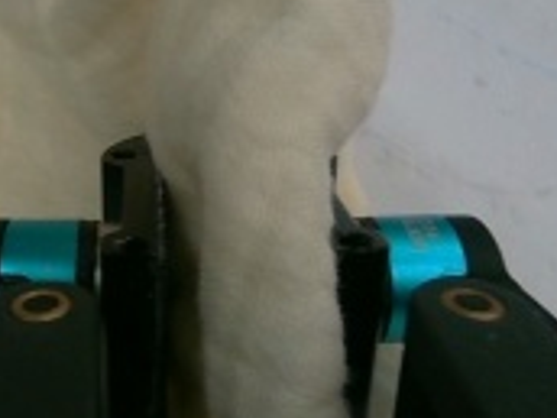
Which is farther out, point [85, 46] or point [380, 319]? Format: JSON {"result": "point [85, 46]"}
Taking depth into account, what's the distance between point [484, 325] and point [34, 115]? Measure in cm. No need to be exact. Format: JSON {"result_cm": 9}
Point [357, 319] or point [76, 40], farther from camera? Format: JSON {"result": "point [76, 40]"}
How much distance separates the camera from point [34, 115]? Measure in cm. No need to be exact. Format: JSON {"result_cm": 12}
20 cm: is point [484, 325] farther than that from the camera? Format: JSON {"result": false}
What's the depth of point [390, 335] in this frame? Measure in cm. No need to be exact. Format: JSON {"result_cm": 9}
What's the distance between point [390, 335] and point [76, 40]? Measure in cm. No need to be exact. Format: JSON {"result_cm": 7}
